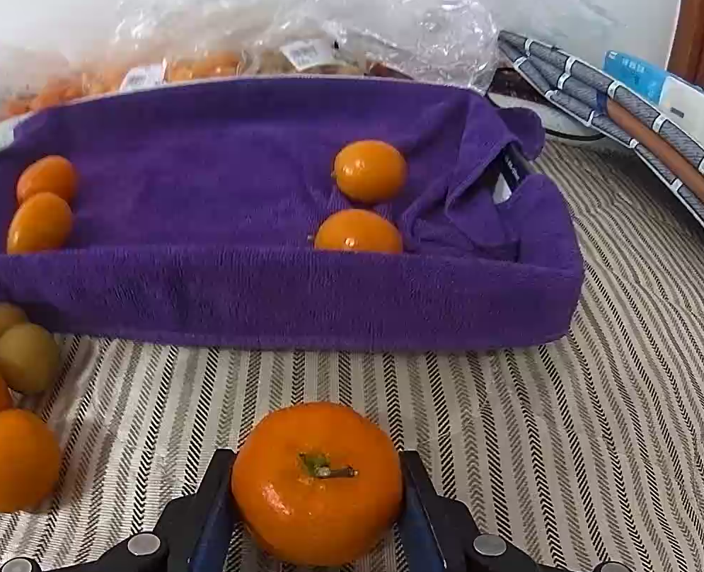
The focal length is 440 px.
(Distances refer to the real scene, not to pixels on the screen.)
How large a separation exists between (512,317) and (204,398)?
10.9 cm

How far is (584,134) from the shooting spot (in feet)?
0.995

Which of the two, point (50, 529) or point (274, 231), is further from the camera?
point (274, 231)

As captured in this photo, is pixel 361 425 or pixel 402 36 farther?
pixel 402 36

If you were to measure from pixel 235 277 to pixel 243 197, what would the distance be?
9.5 centimetres

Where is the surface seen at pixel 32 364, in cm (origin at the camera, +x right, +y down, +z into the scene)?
(-11.4, 2.5, 12.4)

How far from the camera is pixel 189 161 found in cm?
25.3

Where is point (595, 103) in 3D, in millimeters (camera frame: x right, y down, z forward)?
(184, -143, 274)

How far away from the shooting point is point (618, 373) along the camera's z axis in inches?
6.06

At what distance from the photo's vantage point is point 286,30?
0.344m

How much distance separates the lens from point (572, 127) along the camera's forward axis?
30.4 centimetres

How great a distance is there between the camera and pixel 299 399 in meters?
0.140

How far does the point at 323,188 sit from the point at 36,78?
0.387m

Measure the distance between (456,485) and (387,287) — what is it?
0.214 ft

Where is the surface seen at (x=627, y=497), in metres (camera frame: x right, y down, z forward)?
(0.097, 0.067, 0.115)

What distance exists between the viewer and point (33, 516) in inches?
3.89

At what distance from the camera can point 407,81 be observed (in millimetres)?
286

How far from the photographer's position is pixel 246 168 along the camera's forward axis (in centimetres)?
24.3

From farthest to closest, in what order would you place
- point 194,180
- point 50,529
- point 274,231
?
point 194,180 → point 274,231 → point 50,529

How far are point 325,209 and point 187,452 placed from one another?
12.8cm

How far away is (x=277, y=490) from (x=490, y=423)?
3.10 inches

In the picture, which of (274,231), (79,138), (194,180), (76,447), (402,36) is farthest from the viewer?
(402,36)

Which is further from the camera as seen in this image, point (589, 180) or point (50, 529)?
point (589, 180)
